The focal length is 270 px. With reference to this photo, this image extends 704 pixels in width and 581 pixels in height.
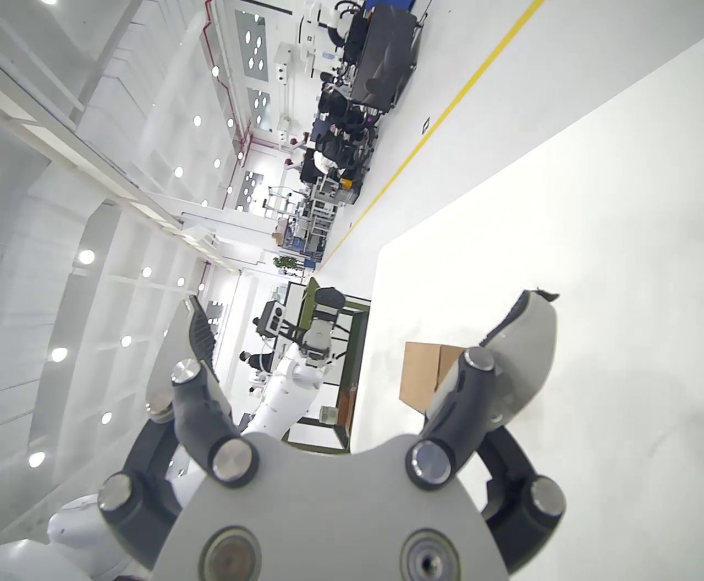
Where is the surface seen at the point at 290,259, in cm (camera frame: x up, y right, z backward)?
(27.7, -107.1, -469.0)

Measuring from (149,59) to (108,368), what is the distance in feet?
15.210

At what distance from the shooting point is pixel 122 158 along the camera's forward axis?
343.2 centimetres

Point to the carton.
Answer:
(420, 373)

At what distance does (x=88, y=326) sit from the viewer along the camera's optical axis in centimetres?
351.0

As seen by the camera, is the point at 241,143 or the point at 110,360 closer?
the point at 110,360

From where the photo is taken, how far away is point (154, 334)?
4.835m

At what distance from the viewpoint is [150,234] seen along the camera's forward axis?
4.455 m

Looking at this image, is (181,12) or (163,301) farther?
(163,301)

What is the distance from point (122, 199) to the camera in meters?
3.716

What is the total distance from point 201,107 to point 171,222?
227.4 cm

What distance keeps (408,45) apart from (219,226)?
150.57 inches

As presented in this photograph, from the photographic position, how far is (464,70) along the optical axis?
1.589 meters

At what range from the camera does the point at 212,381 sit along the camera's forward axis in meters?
0.079

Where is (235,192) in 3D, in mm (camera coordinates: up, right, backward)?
(1697, -2387, -5370)

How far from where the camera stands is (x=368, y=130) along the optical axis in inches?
119.80

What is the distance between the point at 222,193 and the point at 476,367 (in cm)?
614.7

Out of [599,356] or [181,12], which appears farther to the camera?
[181,12]
